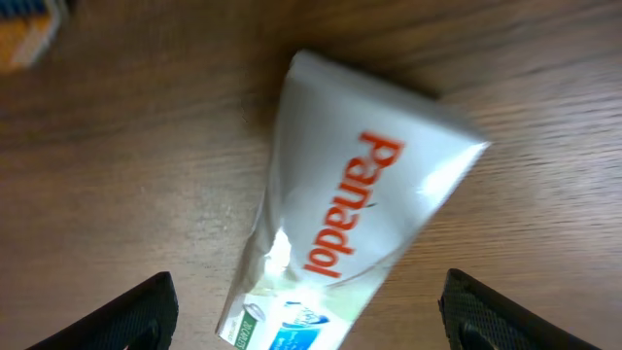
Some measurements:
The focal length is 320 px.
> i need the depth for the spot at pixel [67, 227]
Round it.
15 centimeters.
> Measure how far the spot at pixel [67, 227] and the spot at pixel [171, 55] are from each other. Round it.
11 centimeters.
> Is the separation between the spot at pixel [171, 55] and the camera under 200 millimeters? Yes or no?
Yes.
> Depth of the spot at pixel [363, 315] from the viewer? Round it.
16 centimeters.
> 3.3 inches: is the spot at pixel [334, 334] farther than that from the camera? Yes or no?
Yes.
